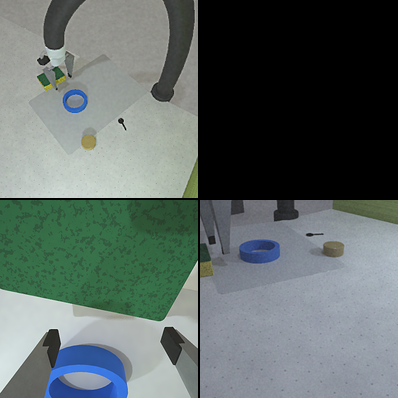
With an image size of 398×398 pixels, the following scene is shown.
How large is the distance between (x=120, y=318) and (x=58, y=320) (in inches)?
2.41

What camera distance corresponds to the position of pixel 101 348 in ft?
0.48

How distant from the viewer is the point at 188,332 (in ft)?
0.45

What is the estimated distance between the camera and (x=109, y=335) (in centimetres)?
13.9

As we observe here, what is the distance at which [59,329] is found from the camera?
136mm

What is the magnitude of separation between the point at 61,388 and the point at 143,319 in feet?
0.46

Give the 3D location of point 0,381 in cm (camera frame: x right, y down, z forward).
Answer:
(-13.3, 11.2, 18.0)

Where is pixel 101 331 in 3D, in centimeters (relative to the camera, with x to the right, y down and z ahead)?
(0.3, 3.3, 13.7)

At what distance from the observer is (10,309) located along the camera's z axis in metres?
0.13

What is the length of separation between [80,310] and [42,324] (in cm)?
4.2

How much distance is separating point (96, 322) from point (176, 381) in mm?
141

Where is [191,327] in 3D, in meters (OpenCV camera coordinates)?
(0.093, 0.028, 0.134)

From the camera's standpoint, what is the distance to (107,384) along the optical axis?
180 mm

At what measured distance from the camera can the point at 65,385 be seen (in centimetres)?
17.9

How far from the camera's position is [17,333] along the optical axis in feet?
0.46

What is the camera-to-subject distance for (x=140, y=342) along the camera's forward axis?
14.4 cm
